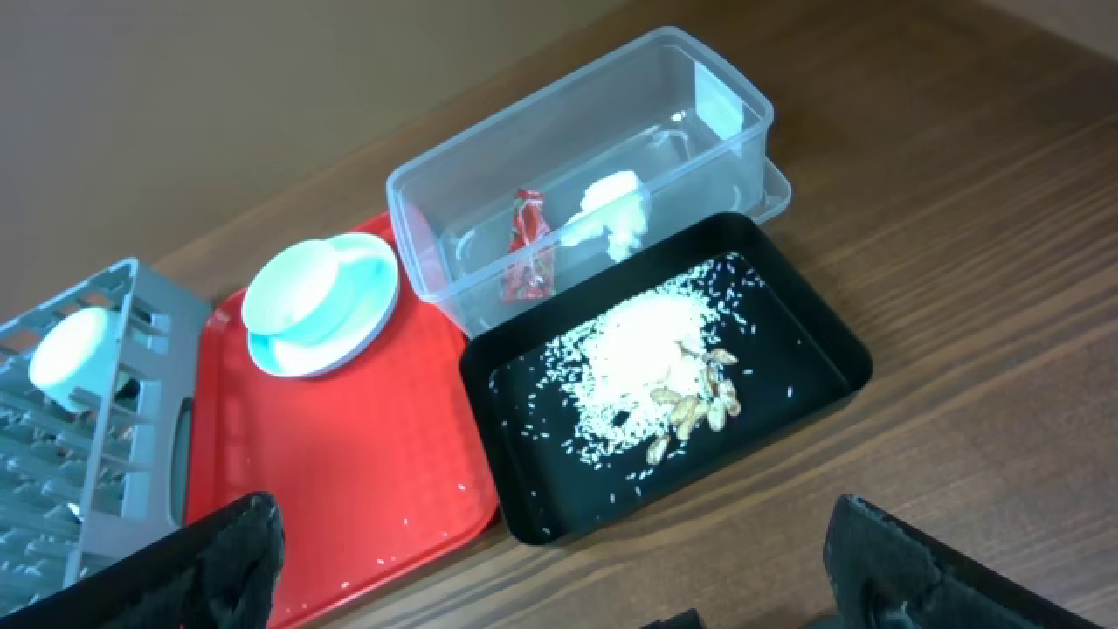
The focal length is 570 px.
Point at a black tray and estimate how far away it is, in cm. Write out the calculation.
Position in the image: (800, 352)
Edges: (488, 455), (815, 292)
Apparent span = sqrt((815 - 488)**2 + (455 - 292)**2) = 365 px
Actual span ~ 26.9 cm
Distance = focal length * actual span / apparent span = 570 * 26.9 / 365 = 42.0 cm
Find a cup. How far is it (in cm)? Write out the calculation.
Position in the image: (297, 304)
Edges: (262, 334), (340, 257)
Apparent span = sqrt((340 - 262)**2 + (334 - 257)**2) = 110 px
Actual span ~ 10.6 cm
Distance = focal length * actual span / apparent span = 570 * 10.6 / 110 = 54.9 cm
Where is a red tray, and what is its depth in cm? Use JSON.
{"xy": [355, 442], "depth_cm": 50.7}
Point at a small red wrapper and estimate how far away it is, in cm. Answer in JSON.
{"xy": [530, 276], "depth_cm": 45.9}
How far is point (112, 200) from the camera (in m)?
0.736
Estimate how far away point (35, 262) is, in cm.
76.2
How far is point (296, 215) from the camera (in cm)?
74.6
